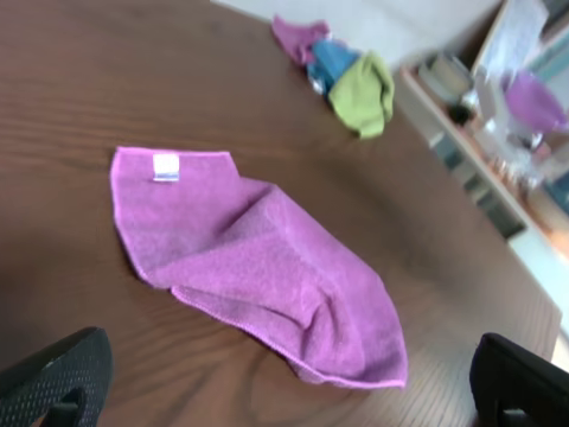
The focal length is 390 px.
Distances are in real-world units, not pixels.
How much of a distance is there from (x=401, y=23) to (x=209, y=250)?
108.5cm

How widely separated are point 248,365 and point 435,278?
0.38m

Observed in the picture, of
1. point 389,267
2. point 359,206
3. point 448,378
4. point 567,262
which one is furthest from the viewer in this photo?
point 567,262

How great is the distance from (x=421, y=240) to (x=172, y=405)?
18.94 inches

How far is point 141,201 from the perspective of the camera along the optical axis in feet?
1.02

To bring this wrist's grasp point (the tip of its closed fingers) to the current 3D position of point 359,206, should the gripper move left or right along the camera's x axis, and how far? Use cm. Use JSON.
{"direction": "right", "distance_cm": 10.8}

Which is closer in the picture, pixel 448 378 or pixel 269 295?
pixel 269 295

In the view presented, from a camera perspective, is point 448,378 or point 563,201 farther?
point 563,201

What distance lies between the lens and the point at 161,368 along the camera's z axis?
0.26m

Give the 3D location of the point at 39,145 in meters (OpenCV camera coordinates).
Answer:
(-0.187, -0.052, 0.294)

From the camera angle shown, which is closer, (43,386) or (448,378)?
(43,386)

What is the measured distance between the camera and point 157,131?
1.262 ft

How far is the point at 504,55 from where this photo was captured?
58.63 inches

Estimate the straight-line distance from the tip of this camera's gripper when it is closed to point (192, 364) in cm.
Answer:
19.9

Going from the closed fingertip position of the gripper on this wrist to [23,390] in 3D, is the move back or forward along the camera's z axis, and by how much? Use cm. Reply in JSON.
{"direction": "back", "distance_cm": 2.9}

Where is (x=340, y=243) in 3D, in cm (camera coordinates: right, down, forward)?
(6.3, 3.4, 43.3)

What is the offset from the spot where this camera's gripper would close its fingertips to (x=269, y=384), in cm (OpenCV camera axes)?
(-1.1, 9.9, 20.2)

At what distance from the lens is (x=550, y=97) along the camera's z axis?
4.849 ft

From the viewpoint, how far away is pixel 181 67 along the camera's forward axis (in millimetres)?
480

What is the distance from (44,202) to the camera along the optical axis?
0.27 metres

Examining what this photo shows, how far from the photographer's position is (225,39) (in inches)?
23.72

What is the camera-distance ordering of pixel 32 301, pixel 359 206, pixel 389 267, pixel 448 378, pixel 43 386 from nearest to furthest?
pixel 43 386 → pixel 32 301 → pixel 448 378 → pixel 389 267 → pixel 359 206

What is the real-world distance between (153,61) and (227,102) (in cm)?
9.9

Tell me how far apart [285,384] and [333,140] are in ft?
1.38

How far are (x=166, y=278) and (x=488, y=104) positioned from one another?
1349 mm

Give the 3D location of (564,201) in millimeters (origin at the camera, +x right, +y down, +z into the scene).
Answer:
(955, -42, 1289)

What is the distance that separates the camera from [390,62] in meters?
1.26
